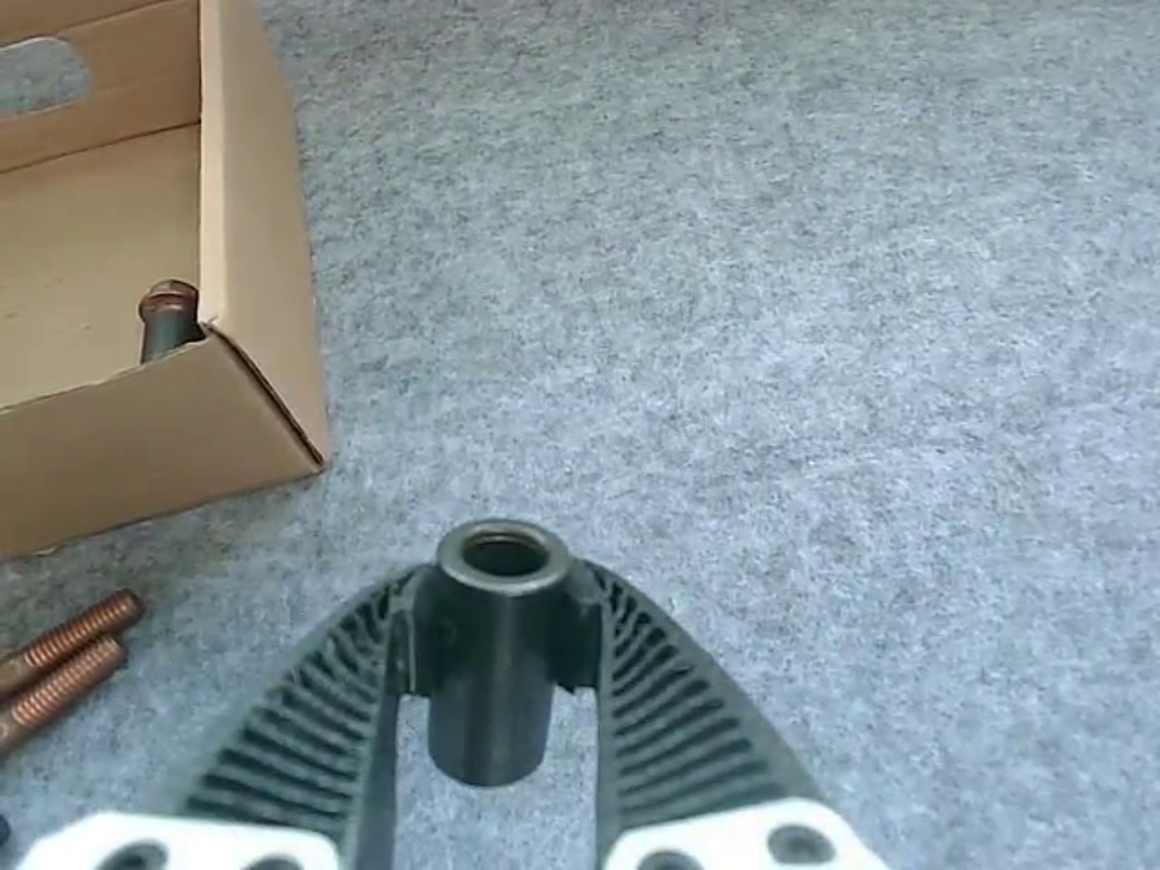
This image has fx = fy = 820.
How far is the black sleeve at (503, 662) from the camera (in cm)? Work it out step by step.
True size ≈ 4.1 cm
Opposite edges: (499, 786), (508, 521)
Apparent size = √((508 − 499)² + (786 − 521)²) = 265 px
Distance from the camera = focal length × true size / apparent size = 820 × 4.1 / 265 = 12.7 cm
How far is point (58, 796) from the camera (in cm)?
19.3
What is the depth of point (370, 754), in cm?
8.8
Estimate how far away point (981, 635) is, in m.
0.192
